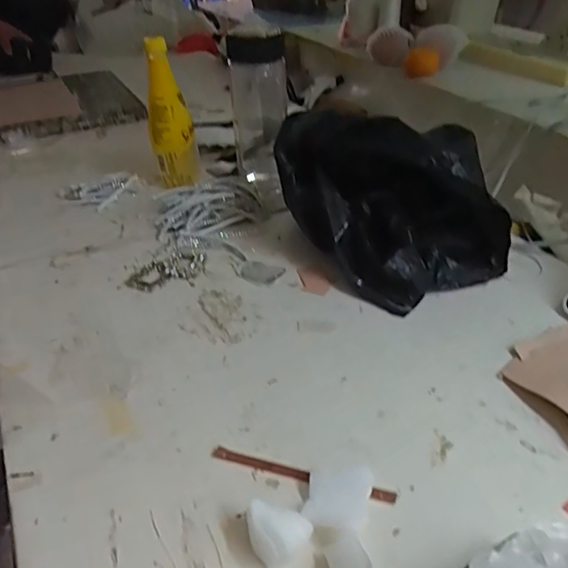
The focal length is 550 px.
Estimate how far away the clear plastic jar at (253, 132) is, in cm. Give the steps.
Edges: (254, 34), (265, 207)
True size ≈ 24.4 cm
Apparent size = √((265 - 254)² + (207 - 34)²) = 173 px
Depth = focal length · true size / apparent size = 550 · 24.4 / 173 = 77.6 cm
